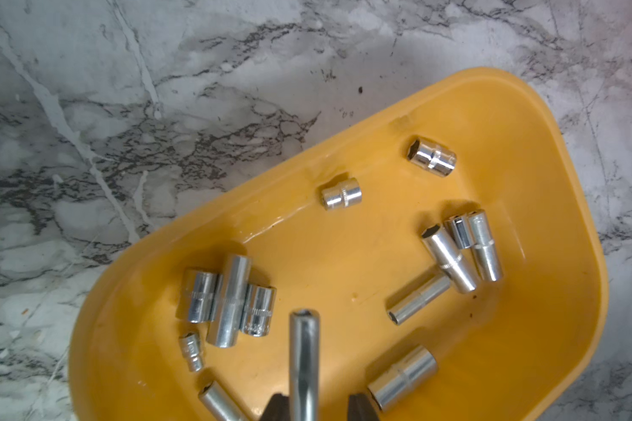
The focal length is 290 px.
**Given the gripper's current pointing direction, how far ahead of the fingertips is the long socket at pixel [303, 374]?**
The gripper's remaining advance to be level with the long socket at pixel [303, 374] is 0.5 inches.

